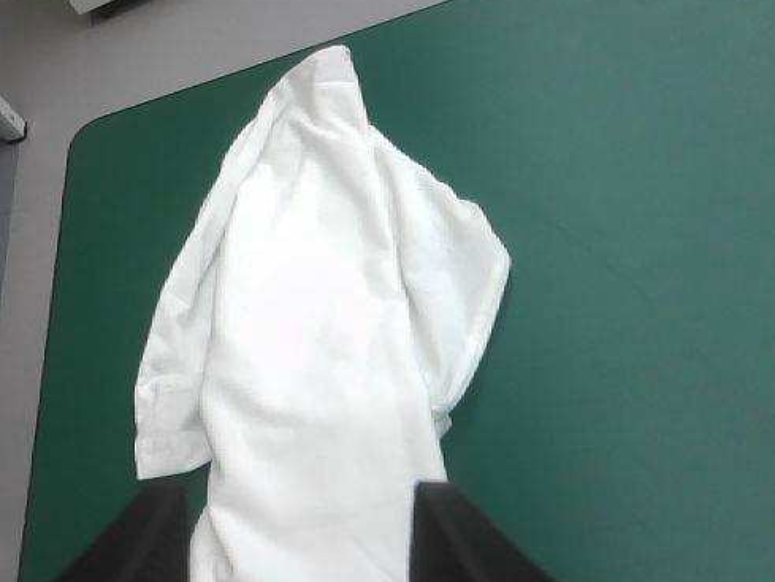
**Question:** Quick one: lateral offset from the jaws to the T-shirt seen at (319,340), in centimetres?
**Answer:** 1.6 cm to the right.

**Question:** How far ahead along the tool axis is the T-shirt from the TCP, in centimetres?
**Answer:** 35.7 cm.

